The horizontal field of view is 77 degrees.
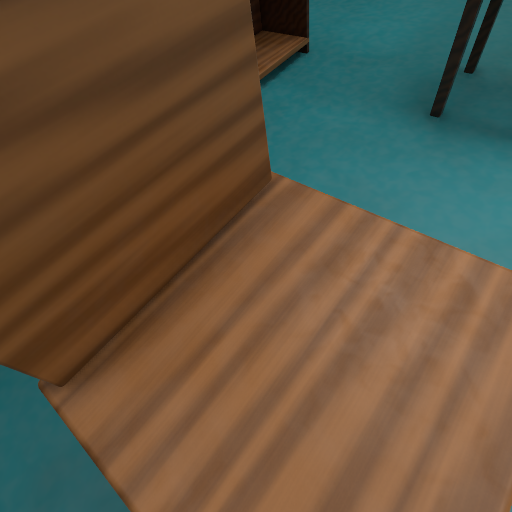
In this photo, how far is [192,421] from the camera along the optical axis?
1.061 ft

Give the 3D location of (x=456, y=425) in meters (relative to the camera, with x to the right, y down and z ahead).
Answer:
(0.183, 0.155, 0.291)

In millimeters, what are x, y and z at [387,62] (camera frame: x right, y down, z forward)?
(661, -972, 1603)

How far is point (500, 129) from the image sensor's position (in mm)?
1209

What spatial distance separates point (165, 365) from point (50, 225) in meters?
0.190

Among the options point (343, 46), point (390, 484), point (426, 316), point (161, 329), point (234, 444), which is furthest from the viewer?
point (343, 46)

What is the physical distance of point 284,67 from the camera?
5.641ft

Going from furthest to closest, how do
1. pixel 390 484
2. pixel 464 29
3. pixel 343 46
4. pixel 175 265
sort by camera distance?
pixel 343 46
pixel 464 29
pixel 175 265
pixel 390 484

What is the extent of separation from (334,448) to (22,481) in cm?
84.0

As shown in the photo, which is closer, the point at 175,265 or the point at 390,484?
the point at 390,484

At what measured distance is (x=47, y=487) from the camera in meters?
0.730

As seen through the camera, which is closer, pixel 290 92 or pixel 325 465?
pixel 325 465

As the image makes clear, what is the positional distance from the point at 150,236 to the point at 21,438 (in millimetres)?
802

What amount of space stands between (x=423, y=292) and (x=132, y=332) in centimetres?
34.9

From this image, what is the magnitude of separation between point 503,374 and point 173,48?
0.432m

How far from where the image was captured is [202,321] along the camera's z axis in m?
0.386

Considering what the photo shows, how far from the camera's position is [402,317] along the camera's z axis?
35.5 centimetres

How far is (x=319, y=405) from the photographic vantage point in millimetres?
316

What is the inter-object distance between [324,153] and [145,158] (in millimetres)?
1078

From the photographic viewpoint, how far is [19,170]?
23.1cm

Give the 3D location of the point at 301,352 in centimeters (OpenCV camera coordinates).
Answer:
(5.0, 10.5, 34.8)

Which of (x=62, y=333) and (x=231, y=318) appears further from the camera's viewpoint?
(x=231, y=318)

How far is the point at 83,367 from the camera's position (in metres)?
0.373
